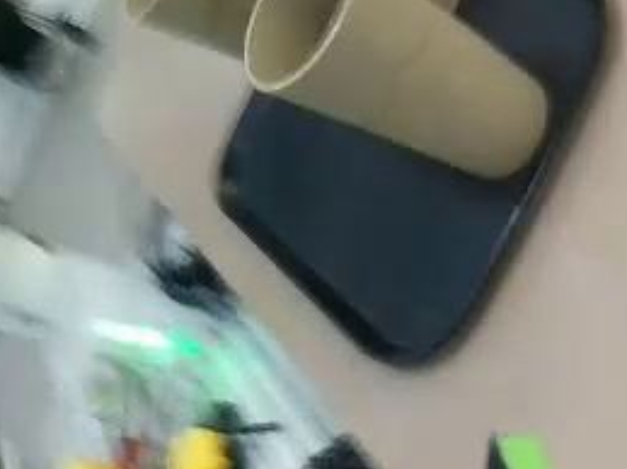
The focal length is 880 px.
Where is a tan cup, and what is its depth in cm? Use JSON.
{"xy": [344, 39], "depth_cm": 38.6}
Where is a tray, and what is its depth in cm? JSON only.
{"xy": [398, 240], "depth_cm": 54.3}
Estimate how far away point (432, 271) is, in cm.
50.7
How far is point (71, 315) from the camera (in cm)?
95.9
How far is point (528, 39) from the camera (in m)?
0.496
